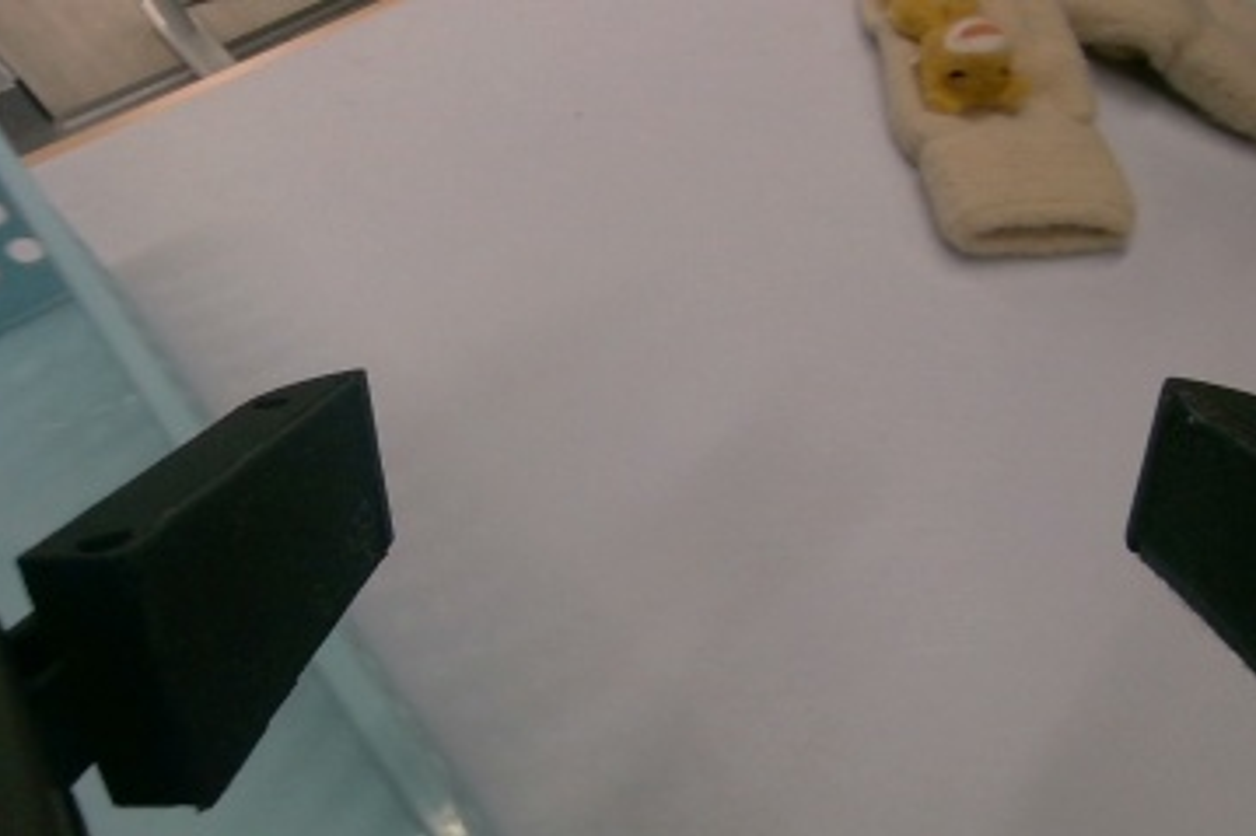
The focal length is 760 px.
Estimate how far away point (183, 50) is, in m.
0.355
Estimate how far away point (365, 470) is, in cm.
7.9
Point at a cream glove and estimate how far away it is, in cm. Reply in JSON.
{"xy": [1023, 180], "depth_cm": 27.4}
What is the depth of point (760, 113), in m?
0.330
